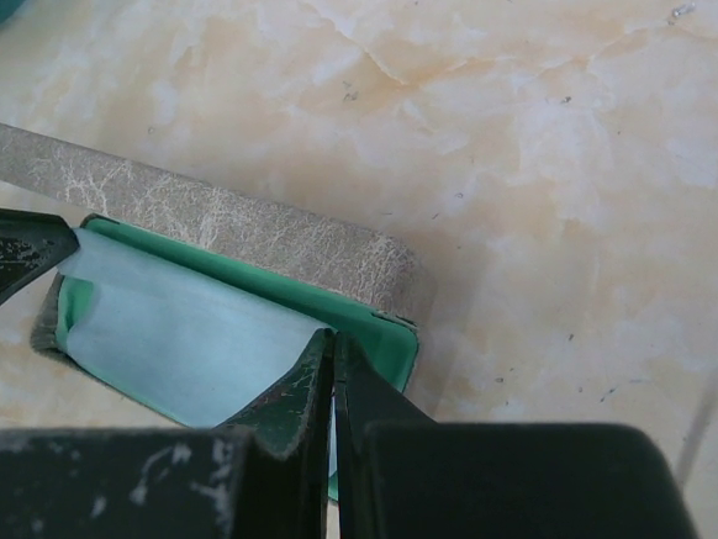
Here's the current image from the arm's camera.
Question: How distant is the point at (628,537) from the point at (211,270)? Measure in mm. Leave out the unit.
Answer: 184

Question: i need the depth for the point at (475,252)
Measure in mm. Leave out the unit.
Answer: 183

Question: Which is nearer in depth, the point at (628,537) or the point at (455,233)?
Answer: point at (628,537)

Question: Which is farther out, the point at (470,26) or the point at (43,206)?
Answer: point at (43,206)

Question: Say the depth of the point at (3,239). Measure in mm. Leave out the unit.
Answer: 167

Question: What's the z-distance of the point at (211,270) from the camera? Measure in mm. Leave out the unit.
Answer: 196

Question: how far away is the point at (470,26) from the point at (455,233)
Measure in mm. Leave out the unit.
Answer: 90

